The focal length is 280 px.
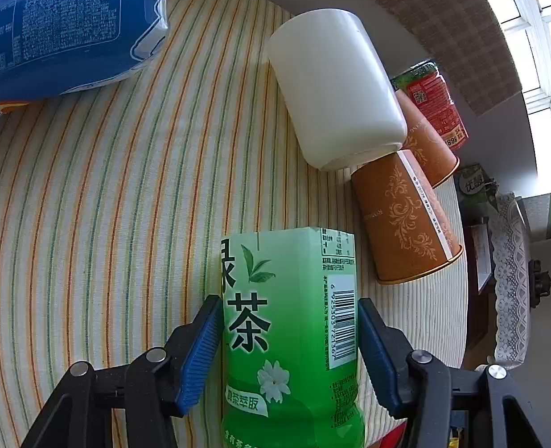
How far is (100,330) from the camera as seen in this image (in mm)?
94

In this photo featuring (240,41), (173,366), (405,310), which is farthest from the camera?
(405,310)

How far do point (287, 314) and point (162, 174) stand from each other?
8.9 cm

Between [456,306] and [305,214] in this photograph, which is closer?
[305,214]

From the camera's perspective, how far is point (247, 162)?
157 millimetres

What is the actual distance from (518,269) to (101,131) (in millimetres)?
1233

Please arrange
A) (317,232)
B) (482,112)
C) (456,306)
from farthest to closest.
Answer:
1. (482,112)
2. (456,306)
3. (317,232)

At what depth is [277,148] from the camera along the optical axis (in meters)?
0.173

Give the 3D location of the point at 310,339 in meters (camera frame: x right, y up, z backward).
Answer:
(0.011, -0.038, -0.085)

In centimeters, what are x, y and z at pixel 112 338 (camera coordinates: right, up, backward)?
(-7.1, -4.9, -9.6)

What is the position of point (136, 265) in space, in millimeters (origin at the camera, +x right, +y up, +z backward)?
(-62, -18, -111)

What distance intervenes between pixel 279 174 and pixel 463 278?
351 mm

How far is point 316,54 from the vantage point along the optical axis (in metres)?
0.136

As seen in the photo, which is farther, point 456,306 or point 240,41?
point 456,306

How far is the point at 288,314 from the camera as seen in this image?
0.288 feet

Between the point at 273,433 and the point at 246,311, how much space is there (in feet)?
0.156

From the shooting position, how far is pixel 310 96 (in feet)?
0.477

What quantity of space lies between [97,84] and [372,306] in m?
0.155

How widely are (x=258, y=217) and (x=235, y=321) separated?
0.071 meters

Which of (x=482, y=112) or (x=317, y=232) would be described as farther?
(x=482, y=112)

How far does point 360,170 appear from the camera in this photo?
188 millimetres

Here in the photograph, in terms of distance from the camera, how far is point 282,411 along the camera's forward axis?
8.0 cm

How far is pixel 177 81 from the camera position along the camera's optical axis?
13.8cm
